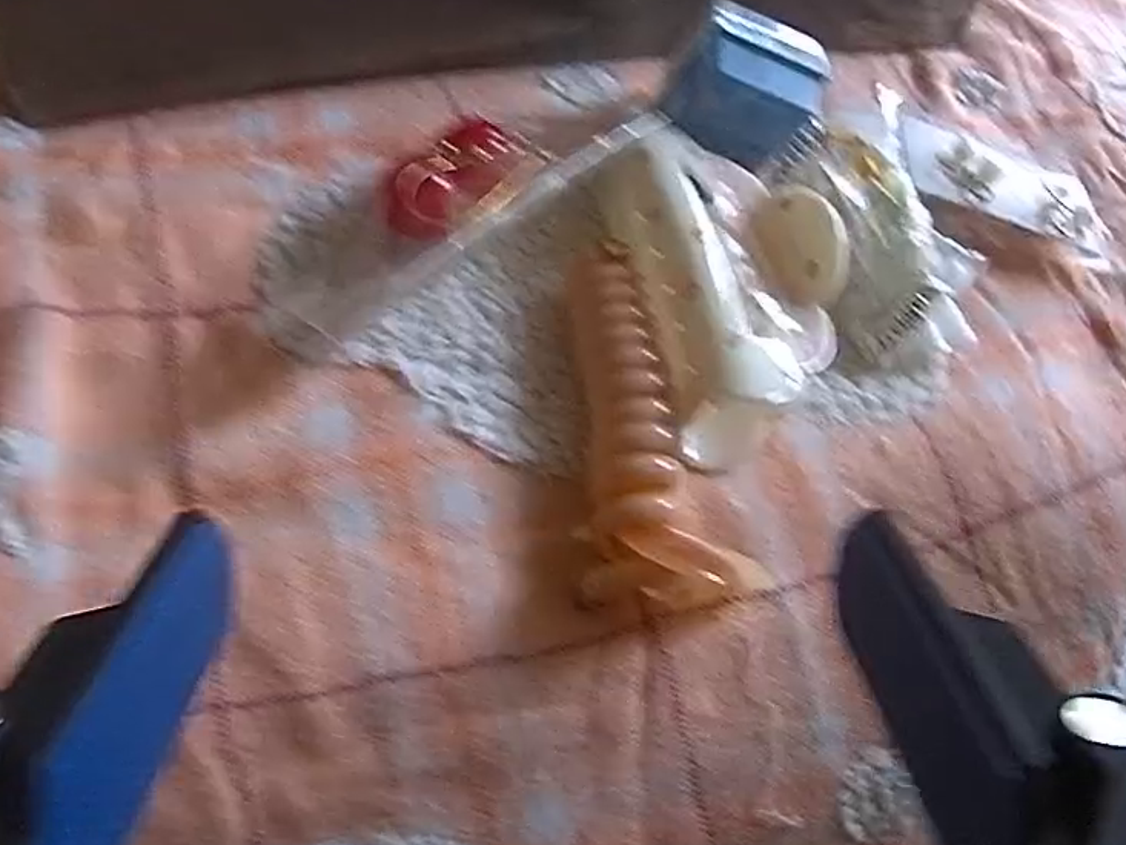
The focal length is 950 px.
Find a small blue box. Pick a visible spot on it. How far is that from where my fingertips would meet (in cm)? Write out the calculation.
Where the fingertips would meet: pixel (524, 537), depth ≈ 13.1 cm
Small blue box: pixel (745, 89), depth ≈ 21.0 cm
Forward = object depth − fingertip depth = 21.0 − 13.1 = 7.9 cm
Right of the fingertips ≈ 5.0 cm
Down from the fingertips ≈ -8.1 cm
Straight-line distance = √(forward² + right² + down²) = √(7.9² + 5.0² + (-8.1)²) = 12.4 cm
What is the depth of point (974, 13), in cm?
29.2
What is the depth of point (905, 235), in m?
0.22
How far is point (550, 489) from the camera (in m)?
0.17
